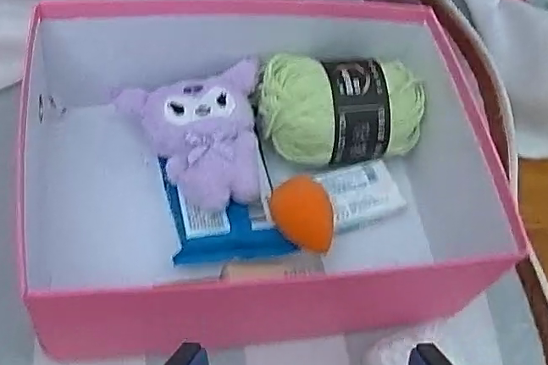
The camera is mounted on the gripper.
Tap the white tube near x=369, y=196 on its side farthest from the purple plush toy near x=204, y=141. Does it scoot right or left as the camera sees it?
1) left
2) right
1
If a scanner swept across the photo starting from its left edge, which would it reach first, the purple plush toy near x=204, y=141 or the white tube near x=369, y=196?
1) the purple plush toy
2) the white tube
1
